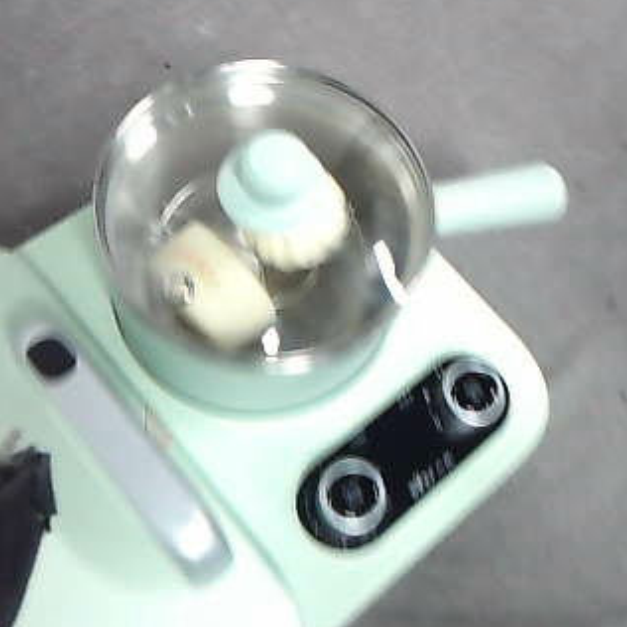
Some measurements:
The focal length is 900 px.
Question: how wide the lid @ (264, 217) is? Tell me briefly.
Answer: Close to 6.0 inches.

